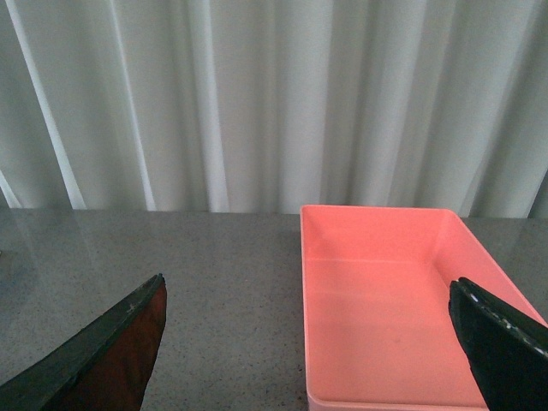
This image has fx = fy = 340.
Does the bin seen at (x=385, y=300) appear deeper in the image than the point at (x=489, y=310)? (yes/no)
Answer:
yes
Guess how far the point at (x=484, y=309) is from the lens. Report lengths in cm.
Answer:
8.4 centimetres
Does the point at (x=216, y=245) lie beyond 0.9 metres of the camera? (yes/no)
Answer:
no
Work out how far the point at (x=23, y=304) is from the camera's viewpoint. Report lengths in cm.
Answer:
50.6 centimetres
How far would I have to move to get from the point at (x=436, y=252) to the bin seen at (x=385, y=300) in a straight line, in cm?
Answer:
13.7 centimetres
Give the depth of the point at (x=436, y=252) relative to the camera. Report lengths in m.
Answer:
0.574 metres
